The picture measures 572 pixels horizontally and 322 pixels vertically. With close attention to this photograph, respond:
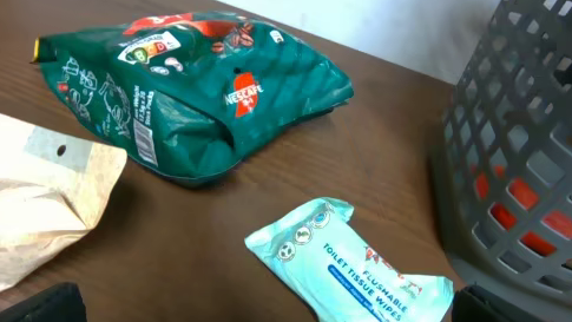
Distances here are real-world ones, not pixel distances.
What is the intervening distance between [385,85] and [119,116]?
376 mm

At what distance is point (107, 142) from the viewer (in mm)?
303

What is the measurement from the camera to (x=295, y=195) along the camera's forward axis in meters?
0.330

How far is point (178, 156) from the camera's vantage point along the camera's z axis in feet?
0.844

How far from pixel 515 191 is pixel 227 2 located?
0.495m

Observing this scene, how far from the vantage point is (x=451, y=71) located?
0.605 m

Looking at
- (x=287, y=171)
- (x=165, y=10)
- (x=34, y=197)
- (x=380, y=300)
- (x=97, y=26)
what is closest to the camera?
(x=34, y=197)

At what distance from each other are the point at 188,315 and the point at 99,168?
0.334 ft

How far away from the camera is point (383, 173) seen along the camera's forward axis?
389 millimetres

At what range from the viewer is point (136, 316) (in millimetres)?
217

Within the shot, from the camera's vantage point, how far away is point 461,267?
0.314 m

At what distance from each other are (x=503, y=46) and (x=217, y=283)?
0.286 metres

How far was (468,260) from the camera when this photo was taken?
0.305 meters

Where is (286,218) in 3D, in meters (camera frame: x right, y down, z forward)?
(0.000, 0.042, 0.276)

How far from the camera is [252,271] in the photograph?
0.860ft

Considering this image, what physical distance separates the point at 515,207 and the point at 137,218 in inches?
10.00

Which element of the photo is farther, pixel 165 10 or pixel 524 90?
pixel 165 10

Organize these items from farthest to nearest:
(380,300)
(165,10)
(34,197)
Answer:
1. (165,10)
2. (380,300)
3. (34,197)

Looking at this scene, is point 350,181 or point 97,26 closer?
point 350,181

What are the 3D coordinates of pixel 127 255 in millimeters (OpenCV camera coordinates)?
(-103, 62, 243)

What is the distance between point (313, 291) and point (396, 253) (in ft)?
0.355

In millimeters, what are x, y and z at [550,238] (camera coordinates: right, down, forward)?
(165, 49, 244)
